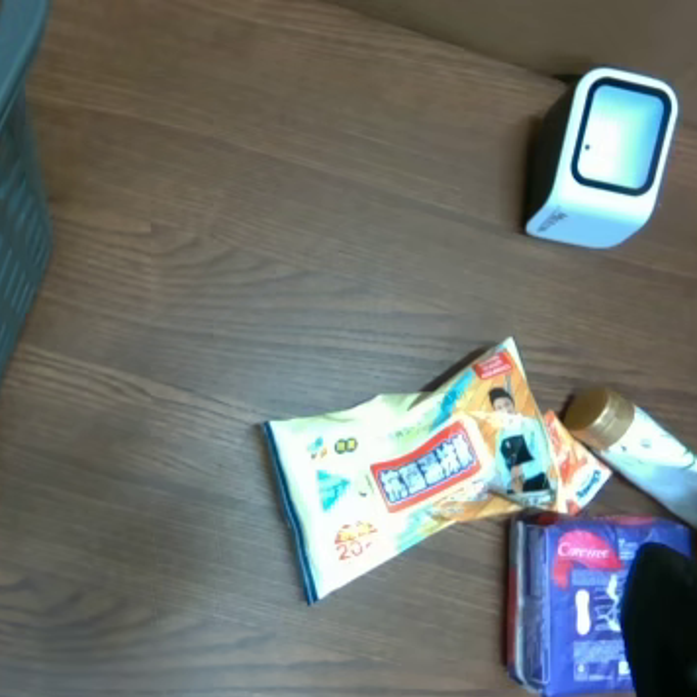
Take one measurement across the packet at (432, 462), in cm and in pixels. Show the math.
Physical size ≈ 20.5 cm
Opposite edges: (288, 513), (545, 424)
Size in pixels = √((545 − 288)² + (513 − 424)²) = 272 px
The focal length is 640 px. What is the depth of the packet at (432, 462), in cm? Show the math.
Depth = focal length × physical size / size in pixels = 640 × 20.5 / 272 = 48.2 cm
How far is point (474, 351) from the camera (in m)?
0.539
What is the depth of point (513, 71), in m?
0.592
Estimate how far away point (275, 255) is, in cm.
52.8
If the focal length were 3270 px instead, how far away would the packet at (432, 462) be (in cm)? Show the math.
Depth = focal length × physical size / size in pixels = 3270 × 20.5 / 272 = 246.5 cm
